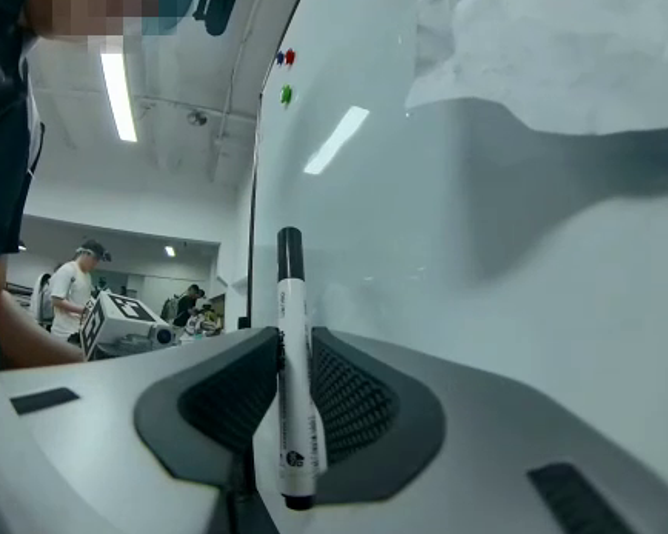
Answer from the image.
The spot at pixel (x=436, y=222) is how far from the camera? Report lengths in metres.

The spot at pixel (x=436, y=222) is at a depth of 0.099 metres.

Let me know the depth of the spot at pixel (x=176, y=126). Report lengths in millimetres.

In this image, the depth of the spot at pixel (x=176, y=126) is roughly 1946 millimetres.

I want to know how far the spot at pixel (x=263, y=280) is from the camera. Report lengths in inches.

The depth of the spot at pixel (x=263, y=280) is 13.9 inches.

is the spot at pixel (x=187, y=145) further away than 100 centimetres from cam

Yes

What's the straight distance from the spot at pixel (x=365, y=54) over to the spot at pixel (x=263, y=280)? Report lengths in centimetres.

Measured point to point, the spot at pixel (x=365, y=54) and the spot at pixel (x=263, y=280) are 31.6 centimetres apart.

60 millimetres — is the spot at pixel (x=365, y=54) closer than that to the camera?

No

